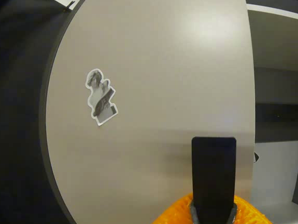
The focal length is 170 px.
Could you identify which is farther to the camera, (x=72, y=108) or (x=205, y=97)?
(x=72, y=108)

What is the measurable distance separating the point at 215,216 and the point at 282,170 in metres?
0.425

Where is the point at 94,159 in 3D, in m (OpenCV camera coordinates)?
(-0.062, 0.053, 0.164)

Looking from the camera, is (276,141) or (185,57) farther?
(276,141)

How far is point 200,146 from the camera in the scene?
0.345 ft

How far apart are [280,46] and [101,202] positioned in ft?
1.301

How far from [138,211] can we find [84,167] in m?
0.078

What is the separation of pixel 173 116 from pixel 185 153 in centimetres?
3.9

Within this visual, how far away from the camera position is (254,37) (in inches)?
8.26

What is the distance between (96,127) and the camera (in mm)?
164

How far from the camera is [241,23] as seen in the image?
131mm

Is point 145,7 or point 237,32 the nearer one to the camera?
point 237,32

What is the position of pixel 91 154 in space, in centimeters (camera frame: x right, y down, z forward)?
(-6.5, 4.8, 16.5)

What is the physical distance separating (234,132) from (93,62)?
0.541 feet

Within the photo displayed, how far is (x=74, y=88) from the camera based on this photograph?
17.4 cm

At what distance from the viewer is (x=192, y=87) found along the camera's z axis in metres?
0.140

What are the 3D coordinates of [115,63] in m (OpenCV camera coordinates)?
(-0.038, -0.054, 0.162)

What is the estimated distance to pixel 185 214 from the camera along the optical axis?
9.2cm

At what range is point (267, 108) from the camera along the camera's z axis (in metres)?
0.355

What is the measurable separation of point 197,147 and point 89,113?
0.115 m

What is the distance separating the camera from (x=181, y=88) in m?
0.142

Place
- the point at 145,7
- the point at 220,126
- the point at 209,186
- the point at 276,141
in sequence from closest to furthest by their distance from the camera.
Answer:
the point at 209,186 → the point at 220,126 → the point at 145,7 → the point at 276,141

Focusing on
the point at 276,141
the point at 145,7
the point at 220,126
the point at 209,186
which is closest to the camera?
the point at 209,186
